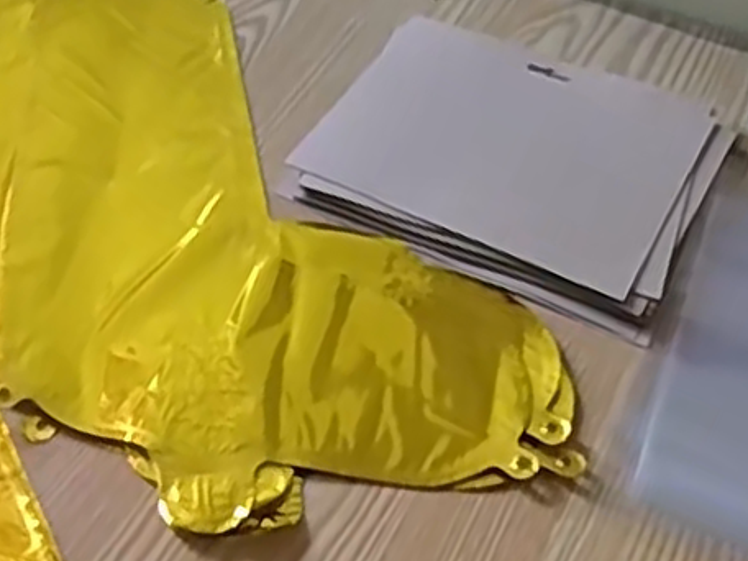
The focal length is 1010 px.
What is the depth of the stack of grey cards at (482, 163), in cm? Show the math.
Opposite edges: (298, 145), (664, 298)
Physical size: about 22.2 cm
Size in pixels = sqrt((664 - 298)^2 + (298 - 145)^2) = 397 px
Depth = focal length * physical size / size in pixels = 1010 * 22.2 / 397 = 56.5 cm
